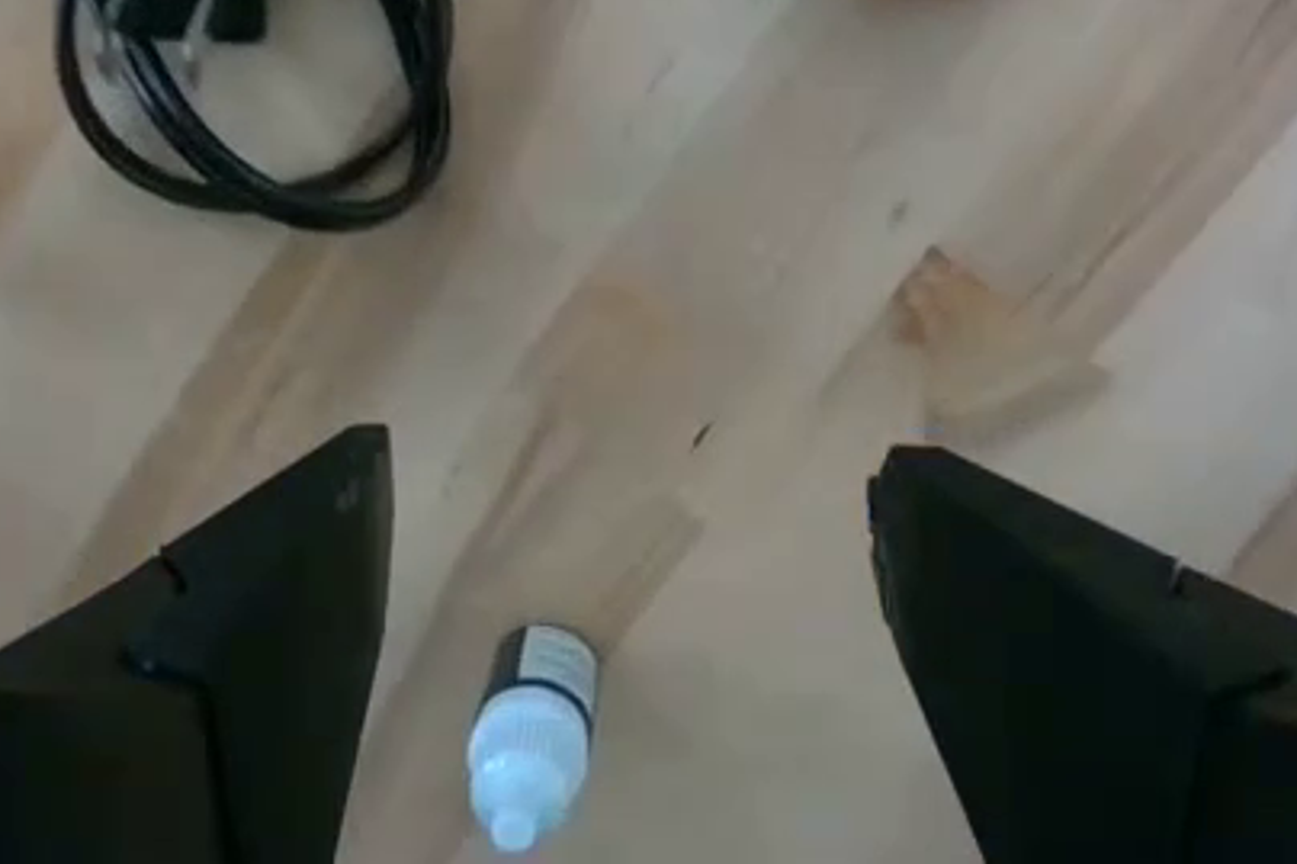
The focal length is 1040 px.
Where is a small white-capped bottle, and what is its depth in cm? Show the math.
Position in the image: (537, 733)
Endpoints: (470, 732), (592, 744)
Apparent span = sqrt((592 - 470)^2 + (744 - 732)^2) = 123 px
Physical span: about 2.0 cm
Distance from the camera = focal length * physical span / apparent span = 1040 * 2.0 / 123 = 16.9 cm
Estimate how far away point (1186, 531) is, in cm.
19.3
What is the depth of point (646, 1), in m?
0.184
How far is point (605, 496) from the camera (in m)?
0.197
